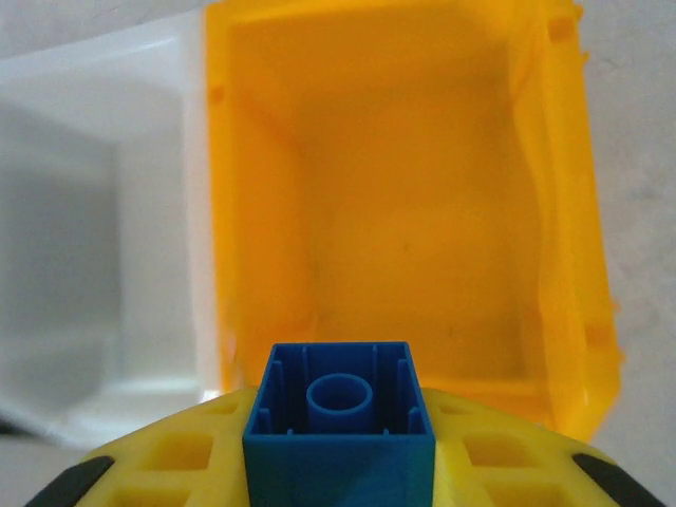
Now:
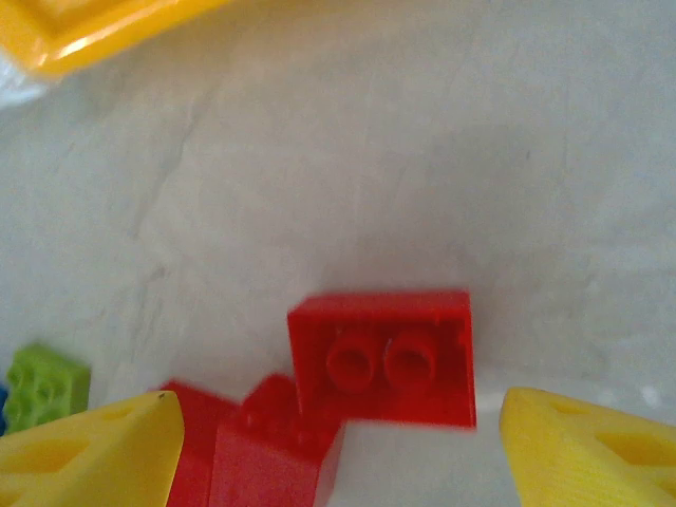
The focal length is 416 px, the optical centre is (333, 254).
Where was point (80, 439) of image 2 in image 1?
on the gripper
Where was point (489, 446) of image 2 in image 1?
out of view
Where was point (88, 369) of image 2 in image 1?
out of view
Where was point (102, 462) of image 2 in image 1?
on the gripper
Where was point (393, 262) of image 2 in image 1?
out of view
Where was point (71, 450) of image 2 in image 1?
on the gripper
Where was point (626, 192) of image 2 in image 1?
out of view
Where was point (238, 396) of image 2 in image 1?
out of view
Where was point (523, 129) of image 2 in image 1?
out of view
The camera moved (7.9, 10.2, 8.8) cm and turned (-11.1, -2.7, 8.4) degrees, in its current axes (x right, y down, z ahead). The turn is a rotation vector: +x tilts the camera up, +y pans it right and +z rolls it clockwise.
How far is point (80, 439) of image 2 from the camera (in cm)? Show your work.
Same point in image 1: it moves with the camera, so can't triangulate
Depth by eye ≈ 7.0 cm
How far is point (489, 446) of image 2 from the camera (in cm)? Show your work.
Same point in image 1: out of view, so can't triangulate
Depth by eye ≈ 12.7 cm
